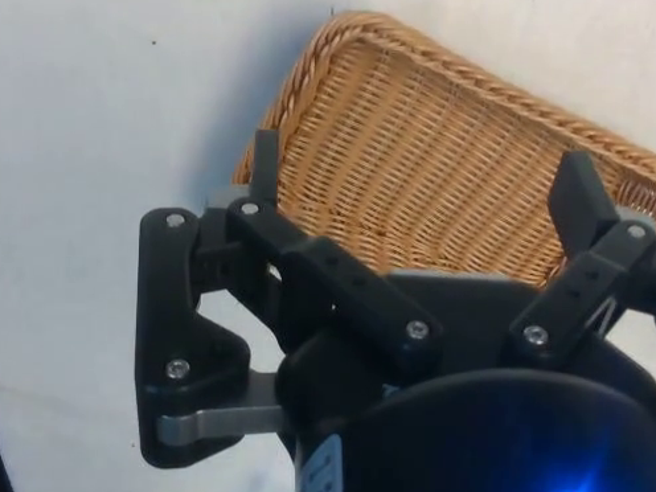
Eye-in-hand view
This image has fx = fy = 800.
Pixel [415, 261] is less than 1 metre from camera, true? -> yes
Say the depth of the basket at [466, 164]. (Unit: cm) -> approximately 56.8 centimetres
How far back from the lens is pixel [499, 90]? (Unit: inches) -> approximately 18.8 inches
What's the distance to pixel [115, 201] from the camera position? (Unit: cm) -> approximately 58.5 centimetres
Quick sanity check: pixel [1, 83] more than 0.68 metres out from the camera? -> no
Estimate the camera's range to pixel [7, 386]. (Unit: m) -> approximately 0.696 metres
